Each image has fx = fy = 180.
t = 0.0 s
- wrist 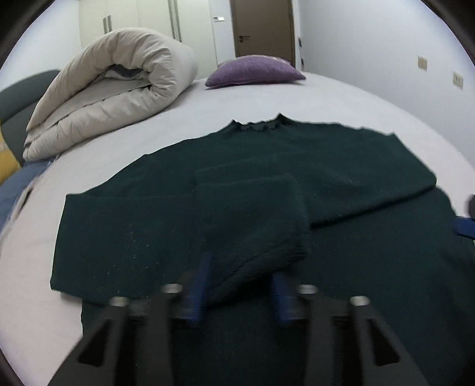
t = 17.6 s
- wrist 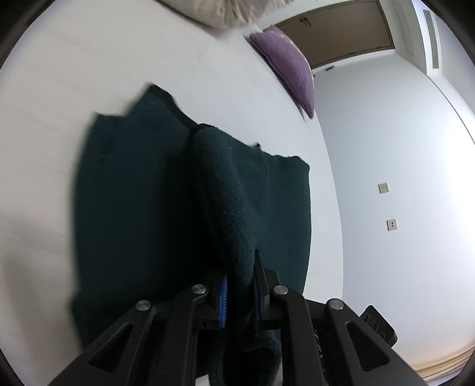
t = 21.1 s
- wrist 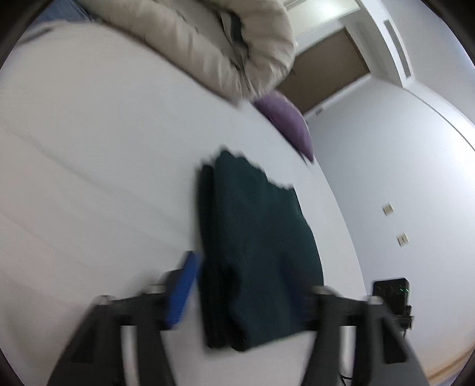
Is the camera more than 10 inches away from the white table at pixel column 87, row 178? no
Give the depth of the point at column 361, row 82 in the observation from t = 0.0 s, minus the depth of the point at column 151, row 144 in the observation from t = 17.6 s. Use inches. 45.7 inches
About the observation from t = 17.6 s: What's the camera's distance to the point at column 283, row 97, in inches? around 21.0 inches
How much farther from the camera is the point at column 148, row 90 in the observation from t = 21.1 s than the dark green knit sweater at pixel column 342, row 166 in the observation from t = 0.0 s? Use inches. 2.3 inches
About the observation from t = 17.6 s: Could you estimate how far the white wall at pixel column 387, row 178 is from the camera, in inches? around 48.4 inches
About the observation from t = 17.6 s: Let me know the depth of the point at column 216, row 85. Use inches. around 10.1 inches
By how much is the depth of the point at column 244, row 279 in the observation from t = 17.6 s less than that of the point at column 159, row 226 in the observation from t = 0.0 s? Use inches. 2.7 inches
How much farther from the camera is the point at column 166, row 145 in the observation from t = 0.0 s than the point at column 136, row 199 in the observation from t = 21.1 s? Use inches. 6.5 inches
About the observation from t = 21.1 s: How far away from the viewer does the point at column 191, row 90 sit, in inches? around 14.8 inches
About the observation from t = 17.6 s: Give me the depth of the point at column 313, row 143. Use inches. around 27.5 inches
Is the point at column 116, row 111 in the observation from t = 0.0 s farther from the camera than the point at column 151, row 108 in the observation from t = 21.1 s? yes
